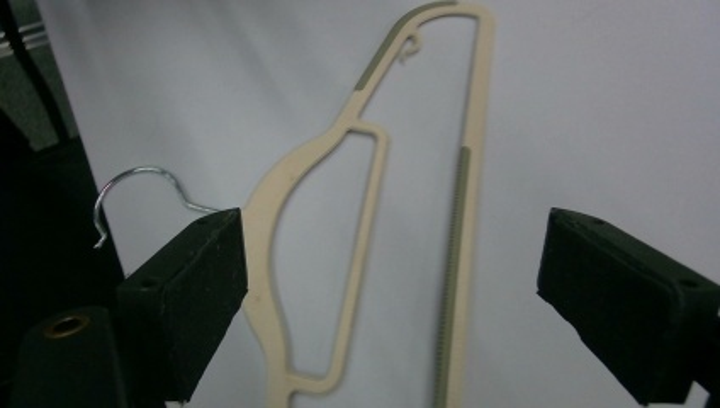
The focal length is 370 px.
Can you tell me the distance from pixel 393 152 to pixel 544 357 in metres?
0.139

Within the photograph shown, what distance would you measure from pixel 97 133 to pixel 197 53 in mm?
82

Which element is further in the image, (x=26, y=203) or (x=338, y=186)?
(x=26, y=203)

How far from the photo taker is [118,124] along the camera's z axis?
22.5 centimetres

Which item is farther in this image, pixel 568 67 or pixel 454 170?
pixel 568 67

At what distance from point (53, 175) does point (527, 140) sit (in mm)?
329

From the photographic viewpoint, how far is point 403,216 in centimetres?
21.2

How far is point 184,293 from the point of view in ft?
0.221

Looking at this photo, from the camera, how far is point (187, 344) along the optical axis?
0.069 m

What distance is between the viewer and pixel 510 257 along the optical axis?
20.7 cm

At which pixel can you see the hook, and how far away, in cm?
(143,170), 21.3 cm

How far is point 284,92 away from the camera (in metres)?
0.242

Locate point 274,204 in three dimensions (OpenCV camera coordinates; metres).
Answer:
(-0.048, 0.001, 0.208)

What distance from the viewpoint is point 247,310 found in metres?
0.184

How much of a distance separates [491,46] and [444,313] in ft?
0.645

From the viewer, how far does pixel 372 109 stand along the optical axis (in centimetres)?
24.1

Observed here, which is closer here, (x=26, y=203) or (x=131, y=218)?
(x=131, y=218)

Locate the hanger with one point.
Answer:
[279, 196]

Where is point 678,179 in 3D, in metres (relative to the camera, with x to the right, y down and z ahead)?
(0.204, -0.016, 0.234)
